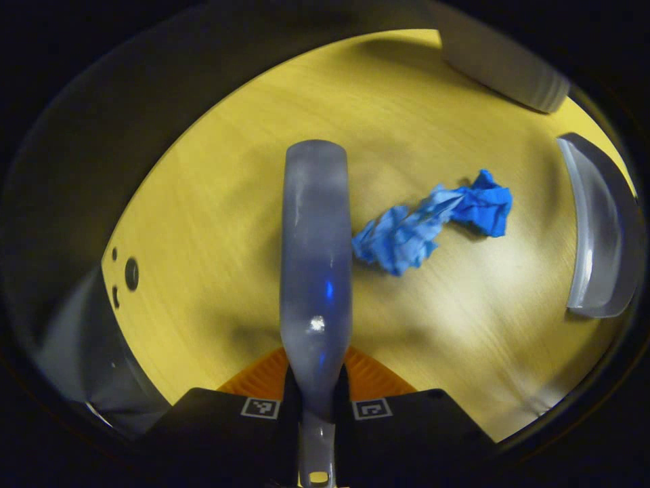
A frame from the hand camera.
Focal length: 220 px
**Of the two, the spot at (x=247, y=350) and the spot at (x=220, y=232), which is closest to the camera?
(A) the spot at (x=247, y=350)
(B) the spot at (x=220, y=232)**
A

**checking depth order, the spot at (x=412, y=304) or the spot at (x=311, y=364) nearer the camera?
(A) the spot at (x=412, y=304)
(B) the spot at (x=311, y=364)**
B

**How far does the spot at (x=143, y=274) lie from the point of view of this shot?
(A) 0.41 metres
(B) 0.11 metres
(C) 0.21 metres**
C

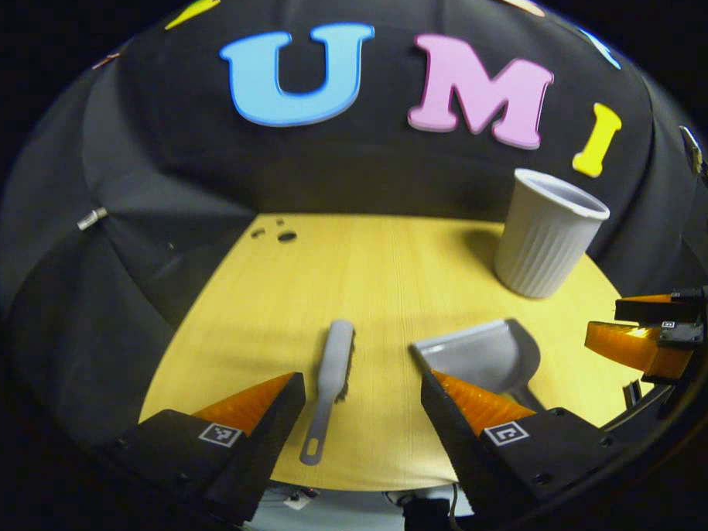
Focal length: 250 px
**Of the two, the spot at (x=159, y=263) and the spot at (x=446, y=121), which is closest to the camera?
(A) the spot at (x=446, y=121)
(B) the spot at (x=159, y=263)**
A

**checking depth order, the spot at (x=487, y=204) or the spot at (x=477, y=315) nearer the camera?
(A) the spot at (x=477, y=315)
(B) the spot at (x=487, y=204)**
A

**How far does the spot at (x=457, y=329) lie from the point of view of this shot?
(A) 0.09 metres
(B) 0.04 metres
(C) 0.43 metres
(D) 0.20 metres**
C

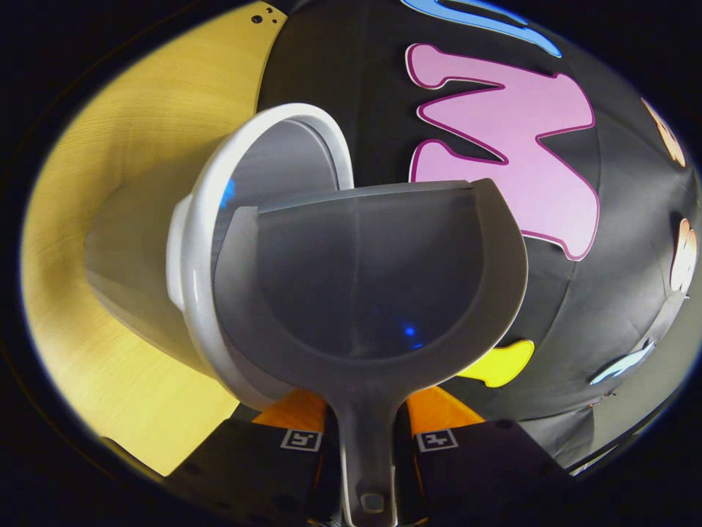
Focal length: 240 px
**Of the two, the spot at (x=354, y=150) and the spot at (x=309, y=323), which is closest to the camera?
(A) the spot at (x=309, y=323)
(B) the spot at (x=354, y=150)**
A

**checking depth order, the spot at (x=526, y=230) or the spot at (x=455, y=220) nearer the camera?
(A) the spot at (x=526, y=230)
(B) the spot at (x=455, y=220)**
B

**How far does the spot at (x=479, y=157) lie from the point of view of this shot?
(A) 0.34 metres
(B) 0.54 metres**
A

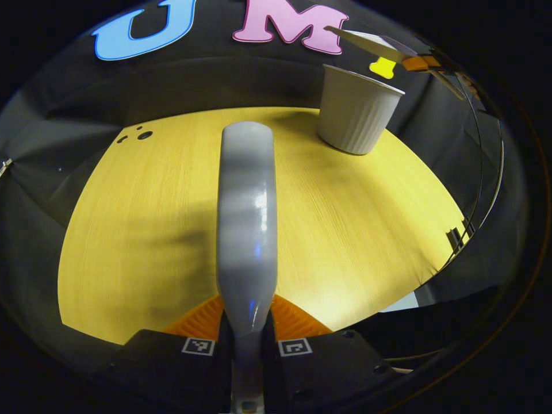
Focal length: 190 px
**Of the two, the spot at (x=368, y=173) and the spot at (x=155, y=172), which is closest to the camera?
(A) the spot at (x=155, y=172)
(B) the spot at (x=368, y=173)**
A

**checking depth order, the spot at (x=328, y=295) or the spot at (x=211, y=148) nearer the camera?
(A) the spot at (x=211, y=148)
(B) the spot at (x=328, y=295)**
B

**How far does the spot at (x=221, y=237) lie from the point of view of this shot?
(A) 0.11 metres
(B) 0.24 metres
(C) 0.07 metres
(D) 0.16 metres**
A

